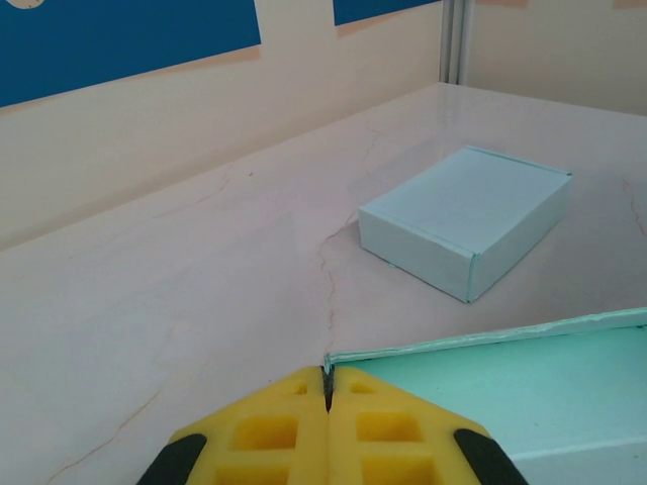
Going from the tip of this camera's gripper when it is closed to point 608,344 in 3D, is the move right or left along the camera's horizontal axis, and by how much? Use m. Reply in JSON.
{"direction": "right", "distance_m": 0.092}

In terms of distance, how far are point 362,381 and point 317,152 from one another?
46.0 centimetres

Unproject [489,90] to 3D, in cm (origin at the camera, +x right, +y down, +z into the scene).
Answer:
(27.6, -25.2, 65.7)

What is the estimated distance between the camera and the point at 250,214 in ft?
1.340

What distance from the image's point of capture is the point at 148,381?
0.252 meters

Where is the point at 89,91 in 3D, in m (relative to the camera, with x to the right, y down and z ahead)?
(-0.241, -0.154, 0.404)

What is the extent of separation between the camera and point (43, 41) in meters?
0.366

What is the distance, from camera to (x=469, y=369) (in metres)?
0.124

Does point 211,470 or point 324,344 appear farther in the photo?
point 324,344

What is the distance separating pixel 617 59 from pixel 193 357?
0.679 meters

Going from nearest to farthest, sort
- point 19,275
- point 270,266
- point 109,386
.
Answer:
point 109,386 → point 270,266 → point 19,275

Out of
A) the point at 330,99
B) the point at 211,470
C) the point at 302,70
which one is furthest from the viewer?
the point at 330,99

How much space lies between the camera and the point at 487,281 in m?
0.278

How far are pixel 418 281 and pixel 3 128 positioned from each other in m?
0.404

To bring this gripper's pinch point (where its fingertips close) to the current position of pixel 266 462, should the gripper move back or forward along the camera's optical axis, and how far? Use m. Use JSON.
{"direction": "back", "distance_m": 0.035}

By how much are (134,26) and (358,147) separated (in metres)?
0.284

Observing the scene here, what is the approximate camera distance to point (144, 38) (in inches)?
16.44

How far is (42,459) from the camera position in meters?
0.217

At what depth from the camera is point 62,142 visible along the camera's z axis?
1.329ft

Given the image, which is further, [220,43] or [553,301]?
[220,43]

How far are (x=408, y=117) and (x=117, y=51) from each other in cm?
38.6

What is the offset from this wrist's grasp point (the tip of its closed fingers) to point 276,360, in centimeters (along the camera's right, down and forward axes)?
(-3.2, 4.1, 16.2)

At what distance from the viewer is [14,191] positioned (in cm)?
39.5

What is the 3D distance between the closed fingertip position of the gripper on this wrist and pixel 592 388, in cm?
10.0

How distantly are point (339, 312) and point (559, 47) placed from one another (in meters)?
0.600

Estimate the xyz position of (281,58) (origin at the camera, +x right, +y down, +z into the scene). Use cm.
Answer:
(-5.7, -24.5, 52.8)

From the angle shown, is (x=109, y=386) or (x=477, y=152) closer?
(x=109, y=386)
